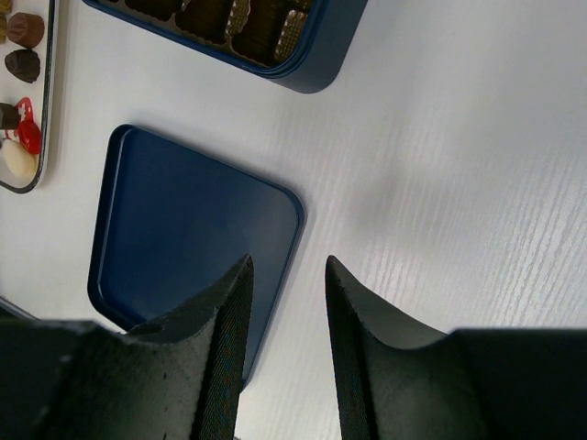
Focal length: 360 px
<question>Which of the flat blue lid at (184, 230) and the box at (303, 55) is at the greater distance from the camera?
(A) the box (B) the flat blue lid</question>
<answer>(B) the flat blue lid</answer>
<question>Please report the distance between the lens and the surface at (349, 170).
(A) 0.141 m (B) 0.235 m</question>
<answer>(B) 0.235 m</answer>
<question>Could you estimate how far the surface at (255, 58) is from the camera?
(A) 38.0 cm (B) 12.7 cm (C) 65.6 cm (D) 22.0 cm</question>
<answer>(D) 22.0 cm</answer>
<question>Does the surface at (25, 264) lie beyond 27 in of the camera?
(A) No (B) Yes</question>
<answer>(A) No</answer>
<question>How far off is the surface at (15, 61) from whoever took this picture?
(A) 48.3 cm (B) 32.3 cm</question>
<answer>(B) 32.3 cm</answer>
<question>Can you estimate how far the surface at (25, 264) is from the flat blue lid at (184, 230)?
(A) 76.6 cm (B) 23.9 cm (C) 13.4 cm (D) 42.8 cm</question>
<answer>(B) 23.9 cm</answer>
